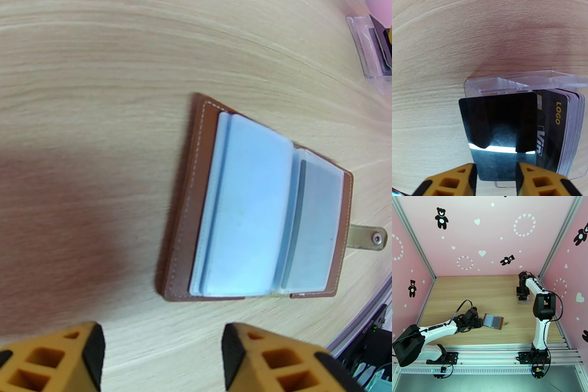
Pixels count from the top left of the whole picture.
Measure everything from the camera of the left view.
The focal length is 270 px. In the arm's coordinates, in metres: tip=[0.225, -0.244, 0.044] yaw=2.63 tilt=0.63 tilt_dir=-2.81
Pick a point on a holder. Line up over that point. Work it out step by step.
Holder: at (185, 213)
Spot straight below the gripper: (129, 299)
Gap right in the image ~ 0.026 m
Gap up in the image ~ 0.042 m
Image right, in the arm's axes = (cos(yaw), sin(yaw)) = (cos(2.63), sin(2.63)) = (-0.872, 0.490)
Image up, in the arm's axes = (-sin(yaw), cos(yaw)) = (-0.490, -0.872)
Move = gap right * image right + gap up * image up = 0.026 * (-0.872, 0.490) + 0.042 * (-0.490, -0.872) = (-0.043, -0.024) m
New position = tip + move = (0.225, -0.244) + (-0.043, -0.024) = (0.182, -0.268) m
Distance to move = sqrt((-0.043)**2 + (-0.024)**2) = 0.049 m
Already lined up (within 0.02 m)? 0.049 >= 0.02, so no
